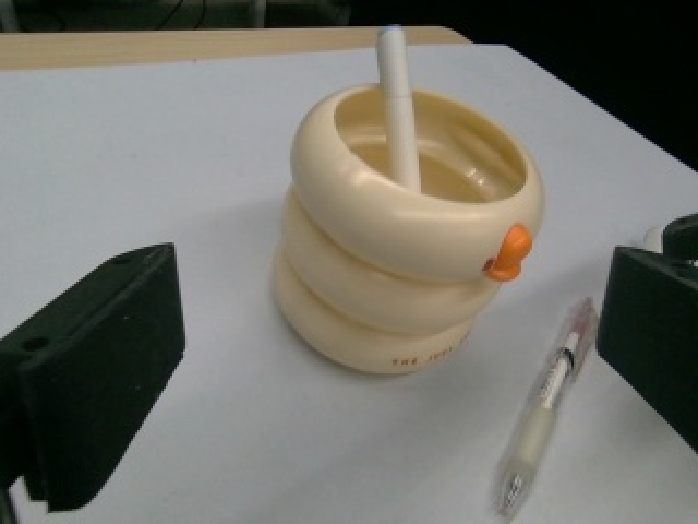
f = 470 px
As for the spot at (522,236) and the spot at (35,487), the farther away is the spot at (522,236).
The segment joining the spot at (341,20) and the spot at (659,302) has a length of 2289 mm.
Relative to the spot at (51,243), the spot at (136,66) is further back by 125 mm.
The camera's distance to the spot at (341,20) comes out to 2095 mm.
In this image, the depth of the spot at (221,335) is roughly 216 mm.
The spot at (659,302) appears at a camera distance of 80 mm.
